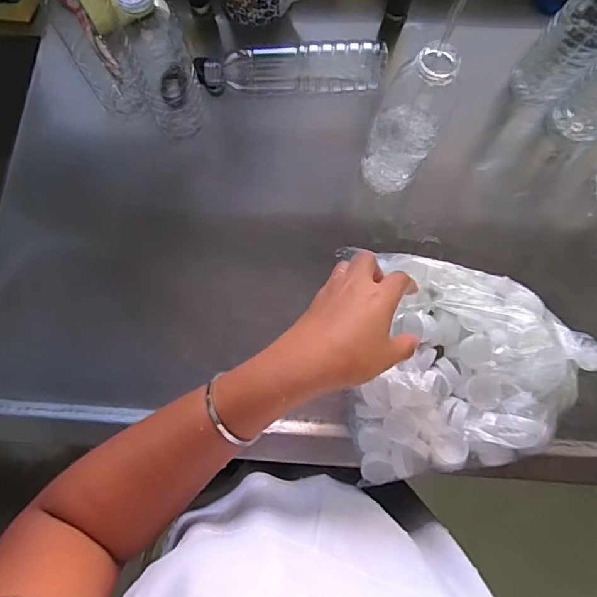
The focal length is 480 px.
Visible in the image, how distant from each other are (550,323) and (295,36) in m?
0.46

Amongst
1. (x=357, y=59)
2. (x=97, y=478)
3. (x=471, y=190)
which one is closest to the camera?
(x=97, y=478)

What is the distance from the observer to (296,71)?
0.55 meters

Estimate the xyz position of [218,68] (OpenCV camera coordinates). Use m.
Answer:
(-0.093, -0.266, 0.528)

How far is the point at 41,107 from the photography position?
52.6 centimetres

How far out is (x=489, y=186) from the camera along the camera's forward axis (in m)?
0.64

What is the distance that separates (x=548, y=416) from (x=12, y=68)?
3.473 feet

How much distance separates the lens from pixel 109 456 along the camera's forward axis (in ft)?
1.11

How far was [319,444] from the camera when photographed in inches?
19.49

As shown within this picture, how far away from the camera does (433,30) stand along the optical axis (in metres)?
0.59

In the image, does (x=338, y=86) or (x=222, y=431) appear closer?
(x=222, y=431)

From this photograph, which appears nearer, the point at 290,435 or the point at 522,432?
the point at 522,432

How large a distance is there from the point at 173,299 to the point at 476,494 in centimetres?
118.6

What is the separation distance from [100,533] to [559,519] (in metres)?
1.37

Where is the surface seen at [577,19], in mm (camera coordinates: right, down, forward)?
(265, -266, 447)

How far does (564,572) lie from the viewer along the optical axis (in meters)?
1.34

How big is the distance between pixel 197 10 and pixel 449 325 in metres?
0.49

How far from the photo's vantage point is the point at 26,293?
51.9cm

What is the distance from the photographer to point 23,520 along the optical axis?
33.2cm

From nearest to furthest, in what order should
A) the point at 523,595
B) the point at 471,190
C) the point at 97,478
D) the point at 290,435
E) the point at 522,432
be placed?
the point at 97,478 → the point at 522,432 → the point at 290,435 → the point at 471,190 → the point at 523,595

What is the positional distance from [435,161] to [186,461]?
50.0 centimetres

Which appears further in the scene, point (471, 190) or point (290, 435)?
point (471, 190)

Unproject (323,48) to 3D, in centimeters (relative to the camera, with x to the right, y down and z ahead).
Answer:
(2.8, -27.7, 50.9)
